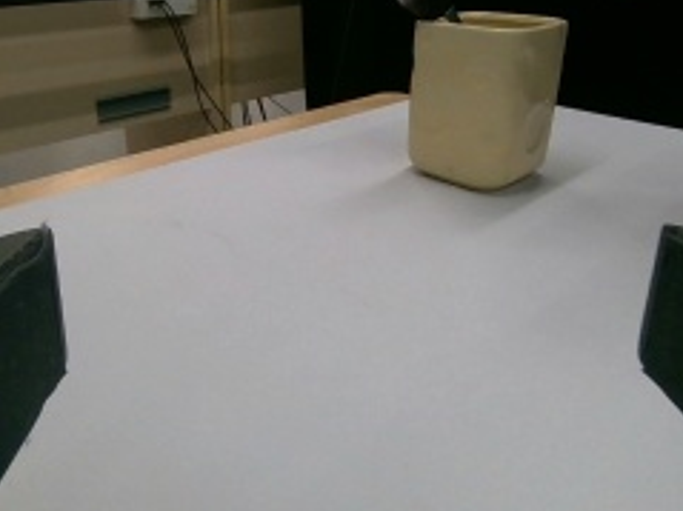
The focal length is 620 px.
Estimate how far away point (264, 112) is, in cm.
194.1
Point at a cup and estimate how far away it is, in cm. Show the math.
Location: (487, 58)
Edges: (410, 93), (552, 106)
Size in pixels = sqrt((552 - 410)^2 + (106 - 93)^2) = 143 px
True size: about 9.6 cm
Depth = focal length * true size / size in pixels = 620 * 9.6 / 143 = 41.6 cm
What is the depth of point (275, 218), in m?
0.394
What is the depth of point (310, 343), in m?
0.272
